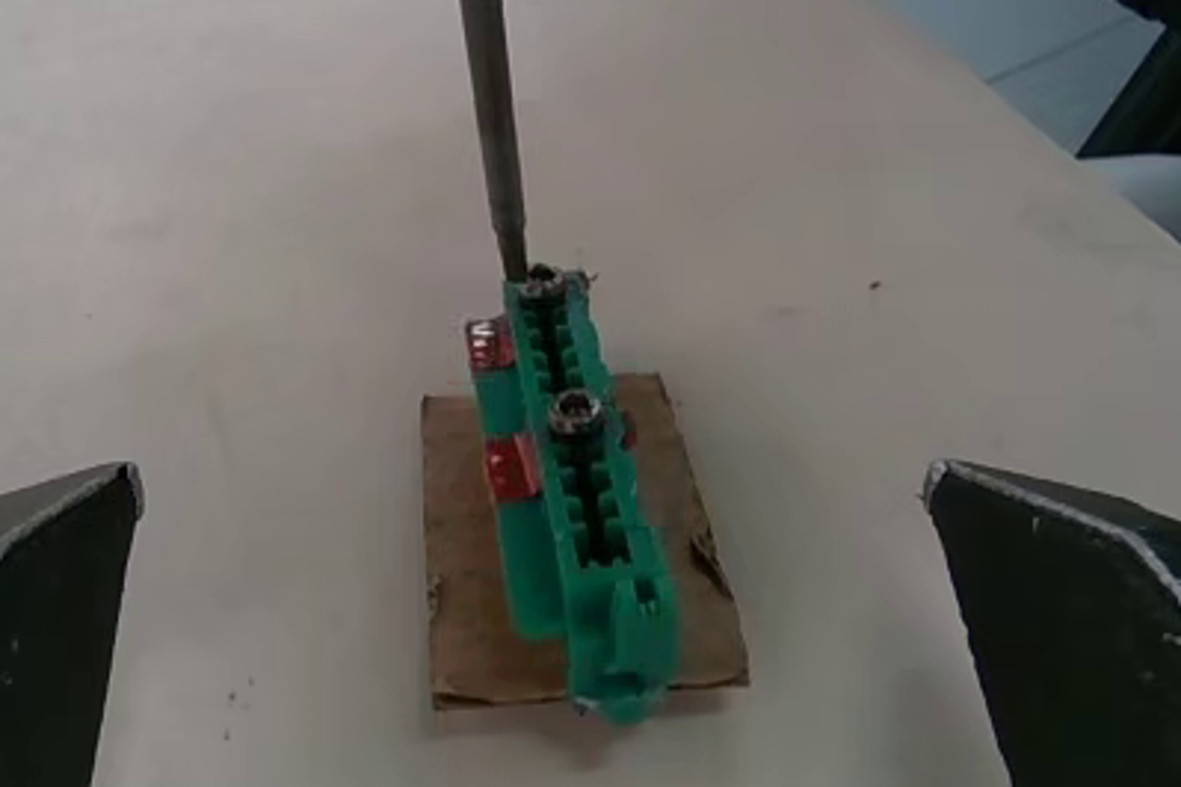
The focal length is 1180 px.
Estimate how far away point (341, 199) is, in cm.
15.5
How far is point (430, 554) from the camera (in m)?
0.116
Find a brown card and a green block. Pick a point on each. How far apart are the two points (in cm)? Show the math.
Brown card: pixel (483, 667), depth ≈ 10.7 cm
Green block: pixel (587, 578), depth ≈ 9.3 cm
Difference across the image ≈ 1.3 cm
Depth difference = 10.7 − 9.3 = 1.4 cm
Distance = √(difference across the image² + depth difference²) = √(1.3² + 1.4²) = 1.9 cm
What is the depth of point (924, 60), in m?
0.160
